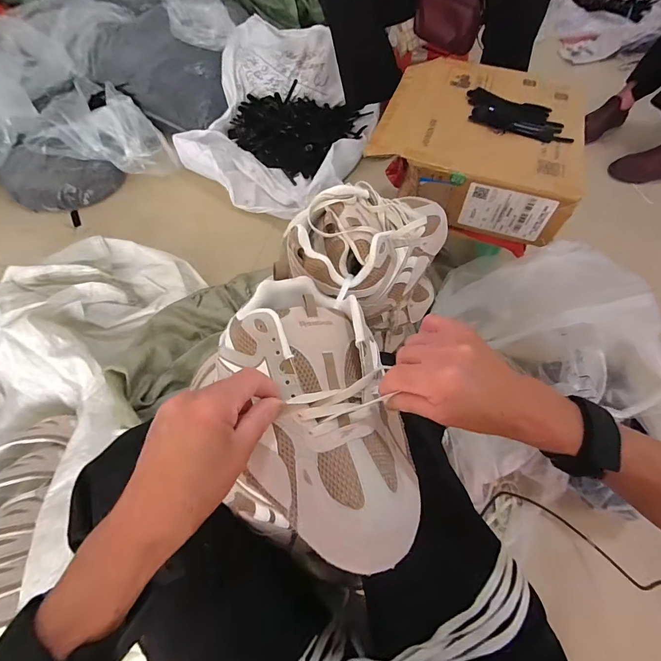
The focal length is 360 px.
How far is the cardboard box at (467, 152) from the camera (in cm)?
75.0
